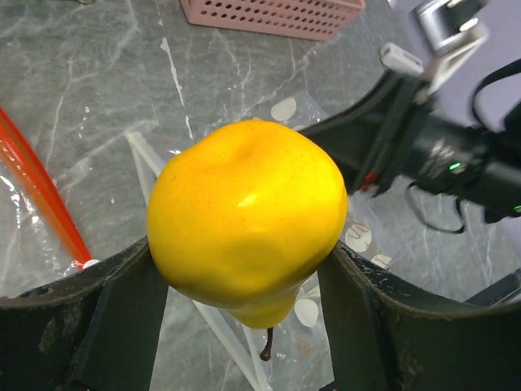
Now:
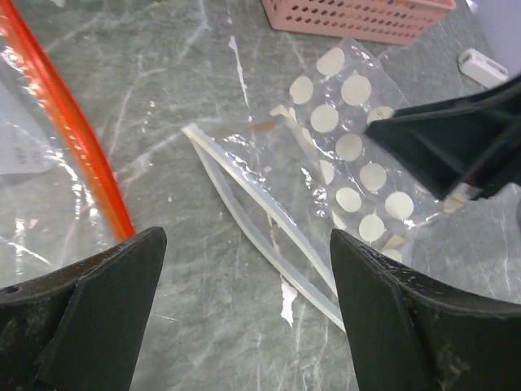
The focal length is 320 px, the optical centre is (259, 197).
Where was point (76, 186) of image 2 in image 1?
[14, 197]
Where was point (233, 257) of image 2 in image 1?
hidden
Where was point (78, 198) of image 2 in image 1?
[17, 207]
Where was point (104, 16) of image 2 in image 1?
[27, 21]
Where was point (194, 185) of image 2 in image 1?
[135, 185]
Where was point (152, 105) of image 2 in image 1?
[87, 110]
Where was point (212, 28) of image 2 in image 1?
[142, 31]
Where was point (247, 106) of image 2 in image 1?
[183, 106]
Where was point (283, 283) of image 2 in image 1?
hidden
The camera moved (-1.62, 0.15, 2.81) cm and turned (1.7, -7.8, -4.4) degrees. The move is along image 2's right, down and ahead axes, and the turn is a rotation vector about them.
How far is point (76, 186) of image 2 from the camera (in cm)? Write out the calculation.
Match in image 1: (14, 197)
Lens distortion: small
Corrected for the turn = (14, 197) rotated by (-1.7, 7.8, 4.4) degrees = (77, 190)
Parallax in y = 190 - 186 = 4 px, too small to triangulate
Depth by eye ~ 25.1 cm
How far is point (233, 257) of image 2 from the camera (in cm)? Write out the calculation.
Match in image 1: hidden, so can't triangulate
Depth by eye ~ 28.1 cm
